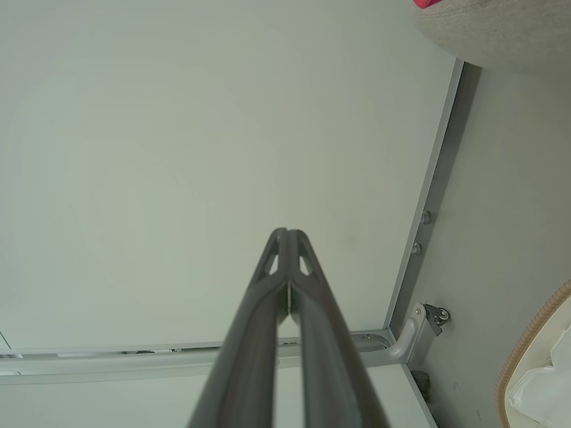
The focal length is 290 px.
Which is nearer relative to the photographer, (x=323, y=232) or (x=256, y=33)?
(x=256, y=33)

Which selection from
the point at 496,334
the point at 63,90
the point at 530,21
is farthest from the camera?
the point at 496,334

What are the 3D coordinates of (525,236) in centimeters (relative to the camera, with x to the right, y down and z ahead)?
(43.3, 4.1, 52.4)

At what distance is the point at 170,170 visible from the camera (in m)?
0.62

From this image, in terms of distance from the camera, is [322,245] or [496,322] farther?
[322,245]

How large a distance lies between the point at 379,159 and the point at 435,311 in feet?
1.32

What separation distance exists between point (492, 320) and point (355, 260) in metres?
0.32

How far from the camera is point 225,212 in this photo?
0.68 metres

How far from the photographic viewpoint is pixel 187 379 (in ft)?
2.54

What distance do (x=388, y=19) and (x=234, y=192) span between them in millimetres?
456

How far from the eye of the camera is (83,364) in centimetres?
77.8

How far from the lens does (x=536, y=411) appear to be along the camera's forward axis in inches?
15.03

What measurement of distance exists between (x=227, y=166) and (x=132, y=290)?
42.3 centimetres

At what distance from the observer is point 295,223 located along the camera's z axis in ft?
2.34

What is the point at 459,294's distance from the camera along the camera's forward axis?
70.3 cm

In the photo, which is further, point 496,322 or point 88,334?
point 88,334

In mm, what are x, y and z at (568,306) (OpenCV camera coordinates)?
(323, 106, 326)

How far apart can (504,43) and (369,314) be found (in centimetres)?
81.5

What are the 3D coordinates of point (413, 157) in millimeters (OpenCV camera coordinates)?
(293, -130, 670)

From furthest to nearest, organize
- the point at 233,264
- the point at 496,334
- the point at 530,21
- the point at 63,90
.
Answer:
the point at 233,264 > the point at 496,334 > the point at 63,90 > the point at 530,21

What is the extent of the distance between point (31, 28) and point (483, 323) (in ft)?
3.40

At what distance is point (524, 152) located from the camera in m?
0.52

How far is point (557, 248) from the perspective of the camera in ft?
1.53
